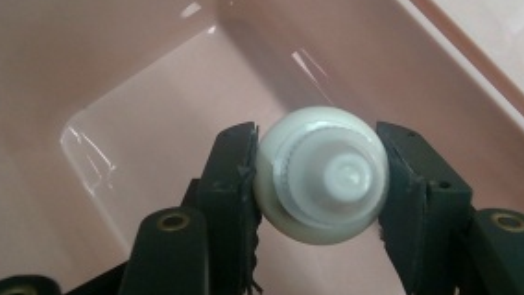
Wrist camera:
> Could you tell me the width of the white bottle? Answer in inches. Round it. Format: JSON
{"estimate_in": 1}
